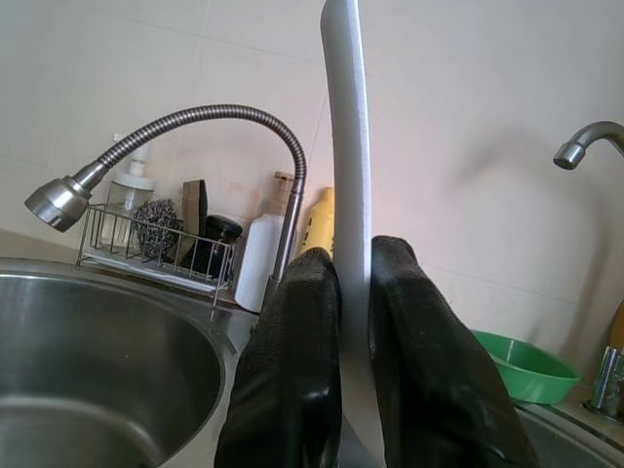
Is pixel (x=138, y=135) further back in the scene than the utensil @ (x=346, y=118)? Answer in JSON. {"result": true}
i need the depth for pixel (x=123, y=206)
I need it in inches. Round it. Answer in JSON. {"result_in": 21}
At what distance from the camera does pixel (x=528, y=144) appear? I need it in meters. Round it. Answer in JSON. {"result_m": 0.55}
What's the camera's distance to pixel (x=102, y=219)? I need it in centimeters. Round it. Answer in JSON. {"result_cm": 53}
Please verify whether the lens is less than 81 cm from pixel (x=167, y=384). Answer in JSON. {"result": true}
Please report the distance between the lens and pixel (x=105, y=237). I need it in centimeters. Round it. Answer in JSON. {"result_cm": 53}
